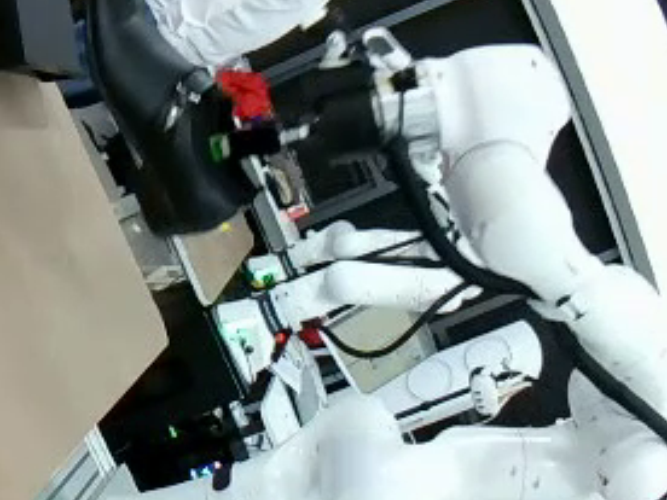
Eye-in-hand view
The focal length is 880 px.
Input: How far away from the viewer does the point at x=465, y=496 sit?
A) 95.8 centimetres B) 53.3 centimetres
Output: A) 95.8 centimetres
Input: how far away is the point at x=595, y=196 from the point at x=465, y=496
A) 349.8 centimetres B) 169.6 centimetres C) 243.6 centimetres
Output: A) 349.8 centimetres
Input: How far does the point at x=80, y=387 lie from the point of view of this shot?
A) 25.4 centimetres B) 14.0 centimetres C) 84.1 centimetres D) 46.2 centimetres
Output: C) 84.1 centimetres
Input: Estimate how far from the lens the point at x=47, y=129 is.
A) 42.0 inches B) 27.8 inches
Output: A) 42.0 inches
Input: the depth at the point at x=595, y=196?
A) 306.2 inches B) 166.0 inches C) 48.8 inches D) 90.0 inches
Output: B) 166.0 inches
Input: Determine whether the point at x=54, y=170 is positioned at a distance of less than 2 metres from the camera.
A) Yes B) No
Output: A) Yes
